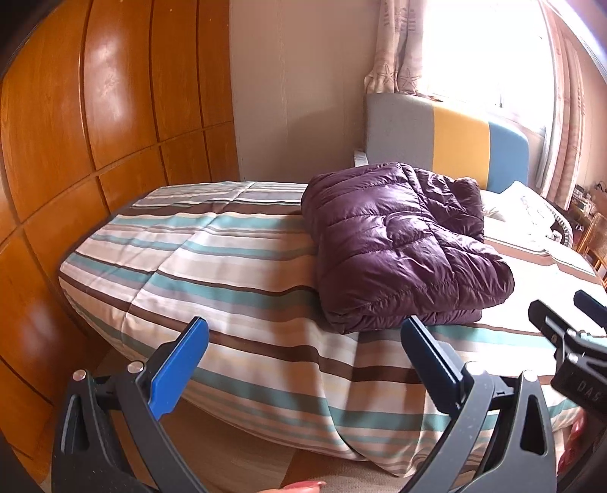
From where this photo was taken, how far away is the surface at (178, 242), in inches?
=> 18.0 in
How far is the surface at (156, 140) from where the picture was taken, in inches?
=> 34.4 in
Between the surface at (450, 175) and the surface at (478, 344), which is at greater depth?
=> the surface at (450, 175)
